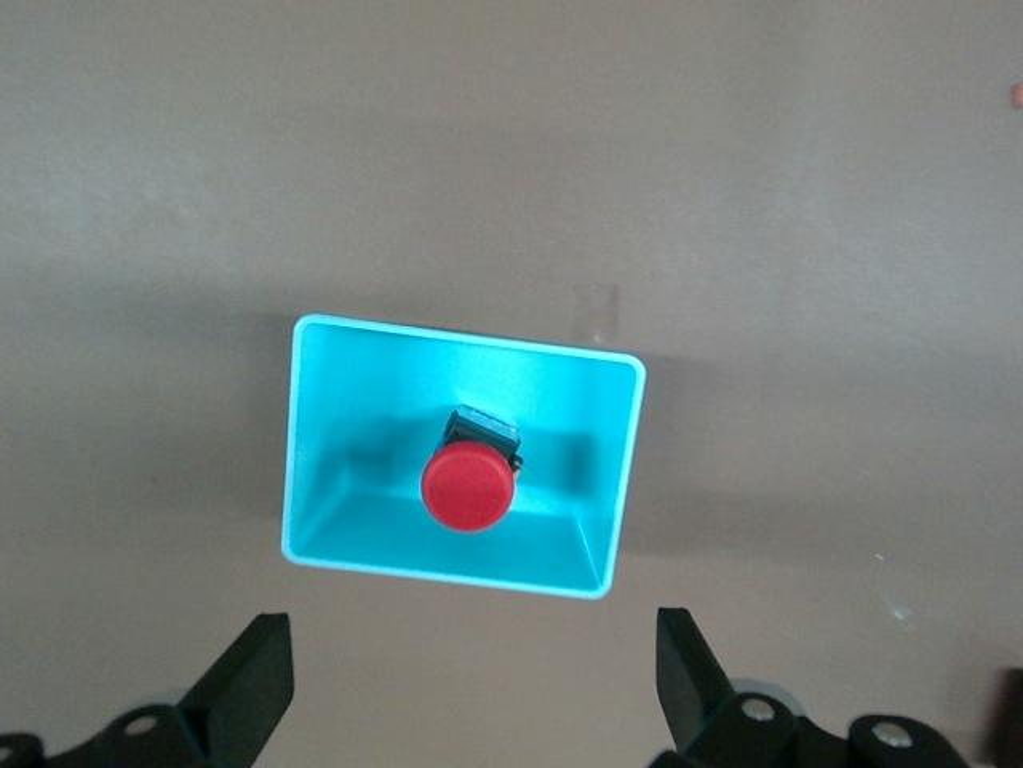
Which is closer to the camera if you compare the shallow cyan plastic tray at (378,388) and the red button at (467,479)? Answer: the red button
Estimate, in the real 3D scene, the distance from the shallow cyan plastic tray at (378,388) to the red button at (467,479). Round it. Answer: 4 inches
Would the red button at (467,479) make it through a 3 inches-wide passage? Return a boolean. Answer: true
